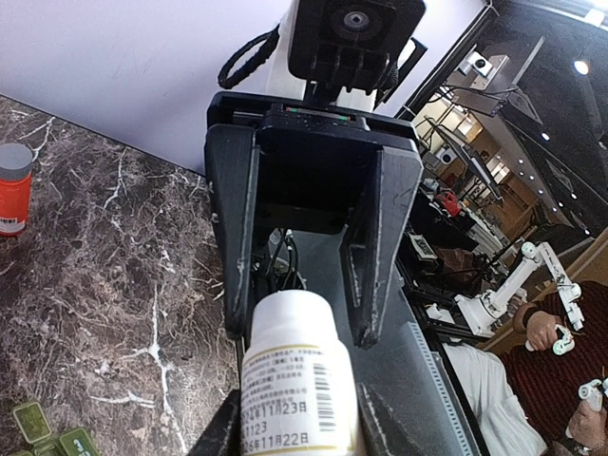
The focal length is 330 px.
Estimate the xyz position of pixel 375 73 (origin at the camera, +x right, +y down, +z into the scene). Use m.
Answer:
(0.027, -0.052, 0.099)

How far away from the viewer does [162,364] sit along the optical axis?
0.335 meters

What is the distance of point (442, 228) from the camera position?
3.365 m

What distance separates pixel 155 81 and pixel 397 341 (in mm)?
750

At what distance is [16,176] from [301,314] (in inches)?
14.10

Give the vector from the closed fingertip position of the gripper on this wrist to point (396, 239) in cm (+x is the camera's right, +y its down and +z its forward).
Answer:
(3.6, -5.0, 2.7)

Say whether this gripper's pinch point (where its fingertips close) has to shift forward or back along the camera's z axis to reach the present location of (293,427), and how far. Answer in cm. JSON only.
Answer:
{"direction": "back", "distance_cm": 2.8}

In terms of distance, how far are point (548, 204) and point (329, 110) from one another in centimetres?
579.0

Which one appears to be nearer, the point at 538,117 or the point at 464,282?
the point at 464,282

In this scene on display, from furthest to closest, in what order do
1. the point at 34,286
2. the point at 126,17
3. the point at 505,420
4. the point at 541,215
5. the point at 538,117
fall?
the point at 538,117, the point at 541,215, the point at 505,420, the point at 126,17, the point at 34,286

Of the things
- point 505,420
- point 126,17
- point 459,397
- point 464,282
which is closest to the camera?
point 126,17

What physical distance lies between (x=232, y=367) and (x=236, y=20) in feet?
1.975

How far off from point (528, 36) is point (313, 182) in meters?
0.714

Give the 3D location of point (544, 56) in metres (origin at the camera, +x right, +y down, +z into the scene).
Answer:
(3.032, -2.110, 2.768)

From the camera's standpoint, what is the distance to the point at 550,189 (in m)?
4.102

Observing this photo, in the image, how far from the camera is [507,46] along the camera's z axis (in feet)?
1.862

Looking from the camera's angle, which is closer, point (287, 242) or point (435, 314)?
point (287, 242)

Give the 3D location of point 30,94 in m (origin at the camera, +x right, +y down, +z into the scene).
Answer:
(-0.590, -0.301, 0.513)

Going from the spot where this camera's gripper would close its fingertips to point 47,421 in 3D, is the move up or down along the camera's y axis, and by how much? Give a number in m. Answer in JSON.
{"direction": "down", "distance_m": 0.127}

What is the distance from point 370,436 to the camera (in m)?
0.064

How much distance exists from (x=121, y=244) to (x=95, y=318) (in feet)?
0.428

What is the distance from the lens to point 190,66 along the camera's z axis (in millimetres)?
580

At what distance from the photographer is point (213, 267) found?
1.650 feet

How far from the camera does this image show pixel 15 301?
0.859 ft

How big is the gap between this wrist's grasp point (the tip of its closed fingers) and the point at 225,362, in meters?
0.333

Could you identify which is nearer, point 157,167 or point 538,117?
point 157,167

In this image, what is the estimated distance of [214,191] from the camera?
0.117 meters
